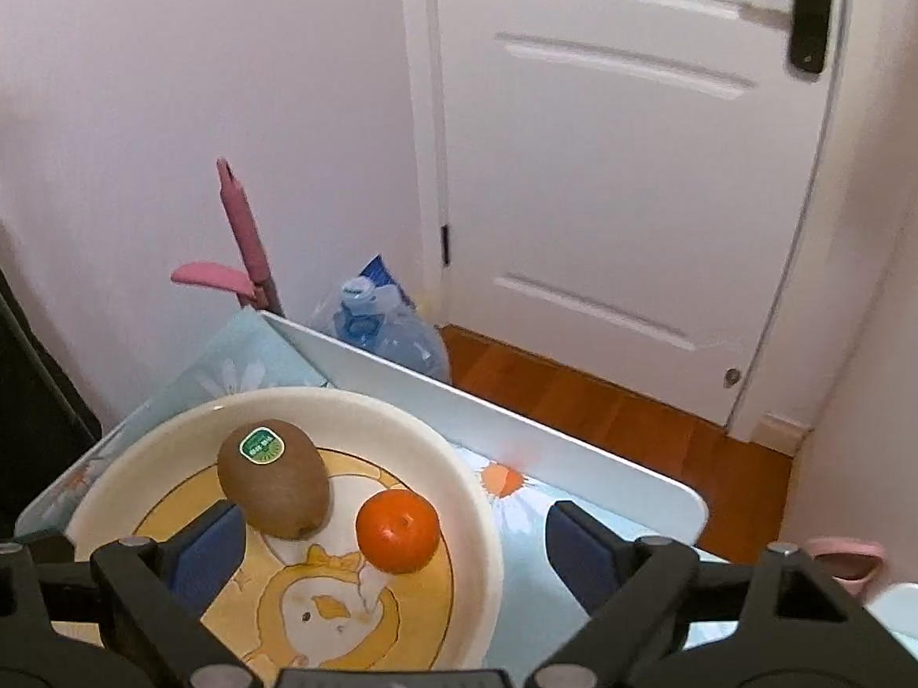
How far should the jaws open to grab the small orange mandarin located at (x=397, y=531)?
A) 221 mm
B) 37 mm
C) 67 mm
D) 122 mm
B) 37 mm

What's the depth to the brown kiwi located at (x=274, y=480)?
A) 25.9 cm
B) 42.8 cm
A) 25.9 cm

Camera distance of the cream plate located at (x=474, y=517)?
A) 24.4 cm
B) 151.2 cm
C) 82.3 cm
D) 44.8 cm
A) 24.4 cm

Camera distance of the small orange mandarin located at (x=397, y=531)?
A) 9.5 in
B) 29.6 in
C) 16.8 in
A) 9.5 in

